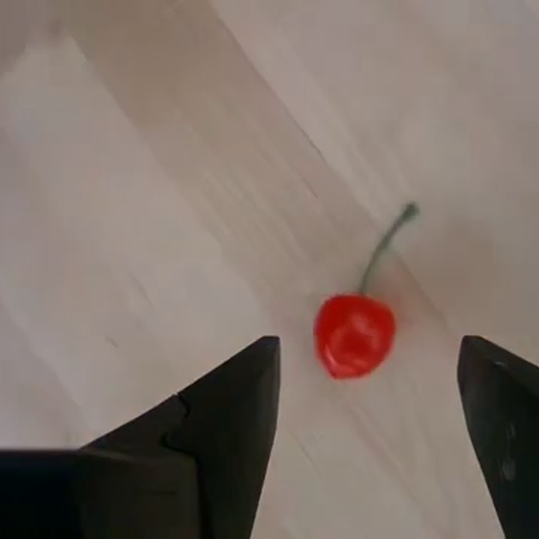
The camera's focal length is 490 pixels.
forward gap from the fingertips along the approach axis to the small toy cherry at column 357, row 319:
2.3 centimetres
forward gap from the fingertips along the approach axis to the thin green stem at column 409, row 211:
4.2 centimetres
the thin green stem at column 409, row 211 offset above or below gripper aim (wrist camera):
up: 2.4 centimetres
